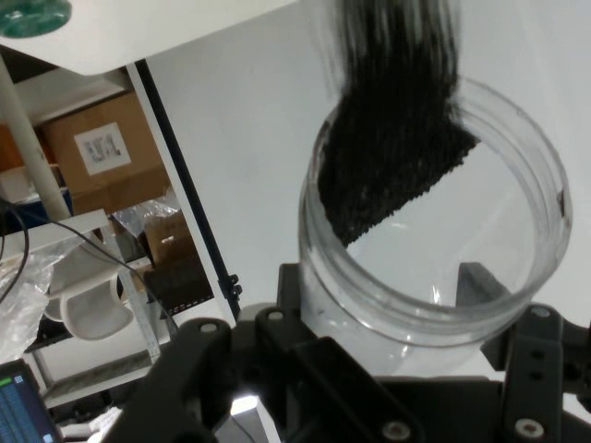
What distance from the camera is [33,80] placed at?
1128 millimetres

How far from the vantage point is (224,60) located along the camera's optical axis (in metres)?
1.03

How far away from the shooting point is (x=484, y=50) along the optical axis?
3.053 ft

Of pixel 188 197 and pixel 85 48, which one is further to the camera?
pixel 188 197

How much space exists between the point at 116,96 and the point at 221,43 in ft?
1.15

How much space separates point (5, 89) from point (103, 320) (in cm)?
129.3

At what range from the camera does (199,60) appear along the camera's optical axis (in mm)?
1040

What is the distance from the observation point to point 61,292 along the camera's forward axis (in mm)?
1989

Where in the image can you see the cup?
(435, 310)

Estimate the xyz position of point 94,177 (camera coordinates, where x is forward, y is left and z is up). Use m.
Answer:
(1.279, 0.459, 0.100)

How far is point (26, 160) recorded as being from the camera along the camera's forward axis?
1072mm

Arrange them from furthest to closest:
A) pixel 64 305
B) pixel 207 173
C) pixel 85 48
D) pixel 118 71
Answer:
pixel 64 305, pixel 118 71, pixel 207 173, pixel 85 48

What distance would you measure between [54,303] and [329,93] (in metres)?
1.56

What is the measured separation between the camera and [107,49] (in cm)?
66.9

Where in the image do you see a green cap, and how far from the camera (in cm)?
(33, 14), 25.8 cm

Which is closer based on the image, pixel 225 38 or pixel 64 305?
pixel 225 38

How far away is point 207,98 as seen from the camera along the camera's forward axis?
1053mm

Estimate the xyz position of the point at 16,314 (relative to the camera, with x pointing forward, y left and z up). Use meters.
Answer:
(1.603, 0.795, -0.265)

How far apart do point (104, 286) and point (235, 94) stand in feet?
4.74
